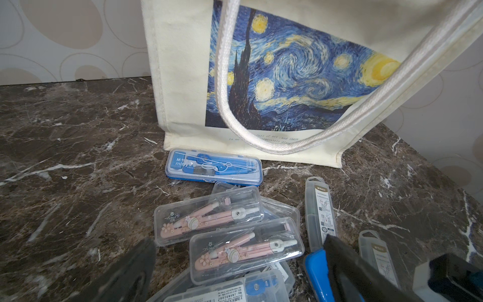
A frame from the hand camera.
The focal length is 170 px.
> Is the labelled case seen at x=185, y=218 right of the gripper or left of it?
left
> Is the canvas bag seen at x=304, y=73 to the gripper's left or to its right?
right
> Where is the canvas bag vertically relative to where my hand is pointing, in the wrist camera image?
0.072 metres up
> How far ahead, along the approach direction, is the labelled case seen at x=185, y=218 from the gripper fingers?
about 0.091 metres
